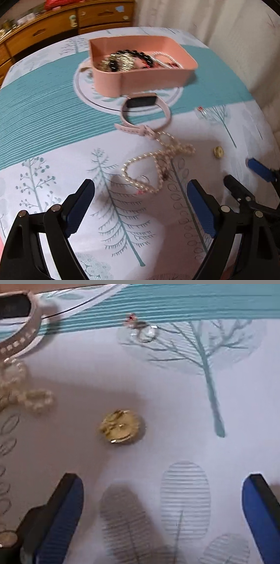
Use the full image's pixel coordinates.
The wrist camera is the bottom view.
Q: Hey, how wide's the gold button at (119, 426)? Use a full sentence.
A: The gold button at (119, 426) is roughly 23 millimetres across.
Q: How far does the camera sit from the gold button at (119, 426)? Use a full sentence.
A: The range from the camera to the gold button at (119, 426) is 151 millimetres.
